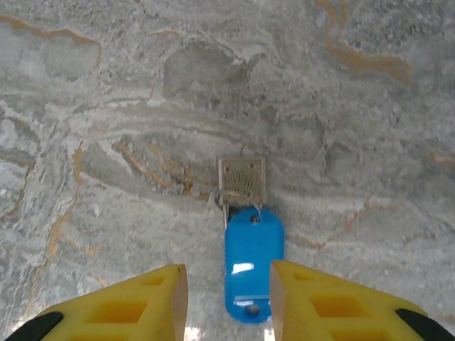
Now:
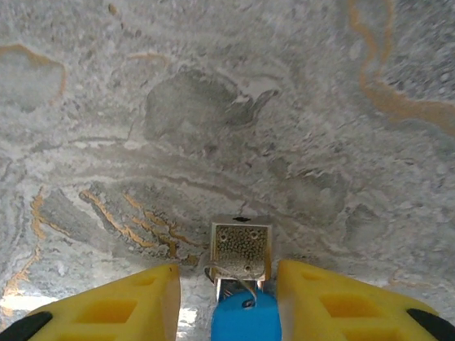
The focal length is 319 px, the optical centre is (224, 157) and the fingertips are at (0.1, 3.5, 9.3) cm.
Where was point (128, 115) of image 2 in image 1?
[150, 79]
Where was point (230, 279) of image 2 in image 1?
[235, 206]
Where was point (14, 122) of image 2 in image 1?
[61, 90]
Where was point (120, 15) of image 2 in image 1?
[143, 2]
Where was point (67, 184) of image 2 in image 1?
[102, 138]
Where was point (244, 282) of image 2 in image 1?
[248, 206]
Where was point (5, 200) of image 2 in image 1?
[52, 154]
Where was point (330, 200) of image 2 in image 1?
[312, 139]
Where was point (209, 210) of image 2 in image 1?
[216, 152]
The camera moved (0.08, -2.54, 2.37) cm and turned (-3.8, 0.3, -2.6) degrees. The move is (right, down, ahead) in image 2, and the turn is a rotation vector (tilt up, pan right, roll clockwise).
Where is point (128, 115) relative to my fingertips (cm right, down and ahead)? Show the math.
In image 1: (150, 79)
Lens distortion: small
Without the rotation = (150, 79) rotated by (3.8, -0.3, 2.6) degrees = (151, 53)
Disparity in y = 53 - 115 = -62 px
Pixels from centre = 53 - 157 = -104 px
Depth = (focal length × move down - pixels from centre × move ahead) / disparity = (319 × (-2.54) - (-104) × 2.37) / (-62) = (-810.26 - (-246.48)) / (-62) = -563.78 / (-62) = 9.1 cm
Right of the camera = (x - centre x) × depth / focal length = (128 - 224) × 9.1 / 319 = -2.7 cm
Down from the camera = (y - centre y) × depth / focal length = (115 - 157) × 9.1 / 319 = -1.2 cm
From the fingertips = (right, down, depth) - fingertips = (-2.7, -1.2, 9.1) - (0.1, 3.5, 9.3) = (-2.8, -4.7, -0.2) cm
Is that point where the fingertips would close? no
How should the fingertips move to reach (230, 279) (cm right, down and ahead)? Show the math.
In image 1: (235, 206)
Lens distortion: small
Without the rotation = (235, 206) rotated by (3.8, -0.3, 2.6) degrees = (232, 185)
Disparity in y = 185 - 279 = -94 px
Pixels from centre = 185 - 157 = 28 px
Depth = (focal length × move down - pixels from centre × move ahead) / disparity = (319 × (-2.54) - 28 × 2.37) / (-94) = (-810.26 - 66.36) / (-94) = -876.62 / (-94) = 9.3 cm
Right of the camera = (x - centre x) × depth / focal length = (230 - 224) × 9.3 / 319 = 0.2 cm
Down from the camera = (y - centre y) × depth / focal length = (279 - 157) × 9.3 / 319 = 3.6 cm
From the fingertips = (right, down, depth) - fingertips = (0.2, 3.6, 9.3) - (0.1, 3.5, 9.3) = (0.1, 0.1, 0.0) cm
Is that point where the fingertips would close? yes
